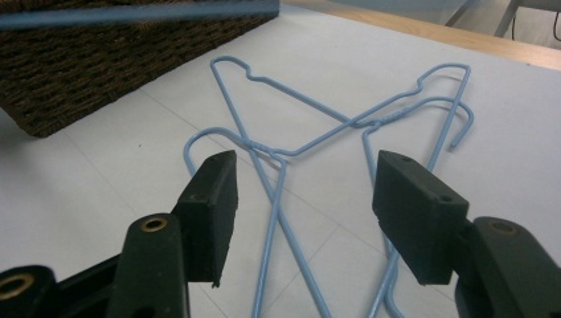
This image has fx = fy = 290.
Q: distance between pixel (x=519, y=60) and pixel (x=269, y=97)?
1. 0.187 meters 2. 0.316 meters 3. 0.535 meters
2
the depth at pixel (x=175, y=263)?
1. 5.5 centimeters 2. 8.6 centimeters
1
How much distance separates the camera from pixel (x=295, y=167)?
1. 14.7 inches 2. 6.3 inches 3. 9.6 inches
3
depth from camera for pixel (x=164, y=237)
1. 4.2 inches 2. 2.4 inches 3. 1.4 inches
2
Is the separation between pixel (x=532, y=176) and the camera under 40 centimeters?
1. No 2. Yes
2
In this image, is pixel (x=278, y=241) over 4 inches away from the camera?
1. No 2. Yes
2
